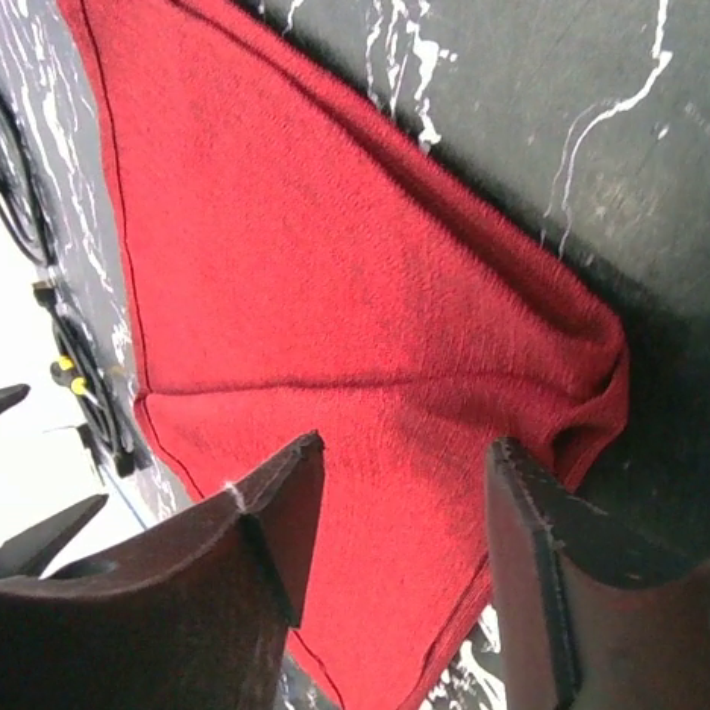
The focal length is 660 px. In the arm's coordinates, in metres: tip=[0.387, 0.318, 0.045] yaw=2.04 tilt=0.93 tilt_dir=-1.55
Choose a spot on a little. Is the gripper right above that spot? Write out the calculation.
Little: pixel (584, 404)
Spot straight below the gripper: (454, 421)
Gap right in the picture ≈ 0.035 m
Gap up in the picture ≈ 0.023 m
Picture right, in the arm's axes = (cos(yaw), sin(yaw)) = (cos(2.04), sin(2.04)) = (-0.452, 0.892)
Picture up, in the arm's axes = (-sin(yaw), cos(yaw)) = (-0.892, -0.452)
Move = gap right · picture right + gap up · picture up = 0.035 · (-0.452, 0.892) + 0.023 · (-0.892, -0.452) = (-0.036, 0.021) m
New position = tip + move = (0.387, 0.318) + (-0.036, 0.021) = (0.351, 0.339) m
Distance to move = √((-0.036)² + 0.021²) = 0.042 m
Lined up (within 0.02 m)? 0.042 ≥ 0.02, so no
